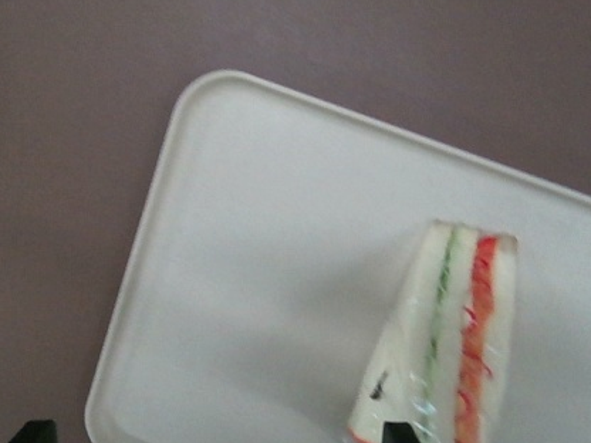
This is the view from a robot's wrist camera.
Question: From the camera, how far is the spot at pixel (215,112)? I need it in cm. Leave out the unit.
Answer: 32.9

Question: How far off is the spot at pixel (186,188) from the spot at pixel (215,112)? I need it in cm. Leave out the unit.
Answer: 4.8

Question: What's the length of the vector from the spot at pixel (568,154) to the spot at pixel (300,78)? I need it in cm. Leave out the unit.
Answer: 15.4

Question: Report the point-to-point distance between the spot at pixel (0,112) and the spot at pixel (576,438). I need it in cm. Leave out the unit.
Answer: 40.6

